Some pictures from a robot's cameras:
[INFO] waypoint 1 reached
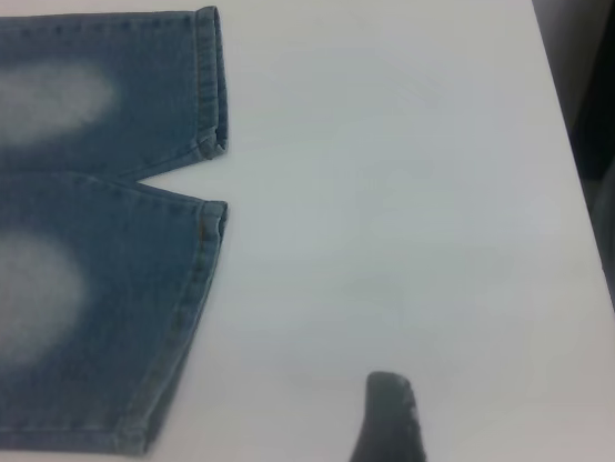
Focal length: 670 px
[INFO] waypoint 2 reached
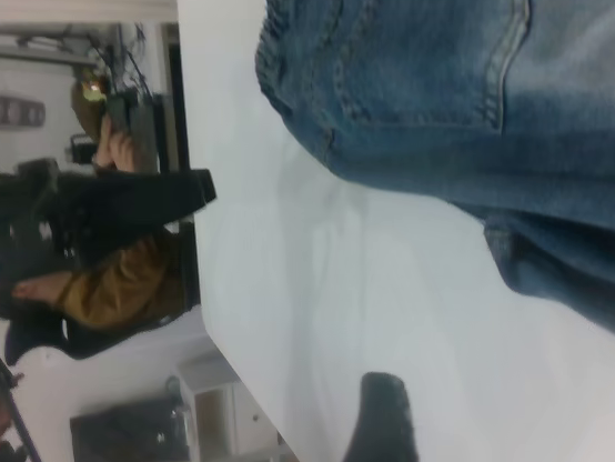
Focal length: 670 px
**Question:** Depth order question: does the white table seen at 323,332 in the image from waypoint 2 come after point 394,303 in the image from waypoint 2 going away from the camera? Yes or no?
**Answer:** Yes

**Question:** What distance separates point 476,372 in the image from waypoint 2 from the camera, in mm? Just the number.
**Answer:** 354

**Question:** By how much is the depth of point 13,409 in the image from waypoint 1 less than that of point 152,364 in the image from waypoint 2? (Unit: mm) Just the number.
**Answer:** 3005

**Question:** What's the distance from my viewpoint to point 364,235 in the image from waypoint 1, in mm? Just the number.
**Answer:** 492

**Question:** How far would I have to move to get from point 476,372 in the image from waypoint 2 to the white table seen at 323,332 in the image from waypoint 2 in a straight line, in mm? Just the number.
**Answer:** 203

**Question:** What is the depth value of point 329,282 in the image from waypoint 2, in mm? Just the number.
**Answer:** 518

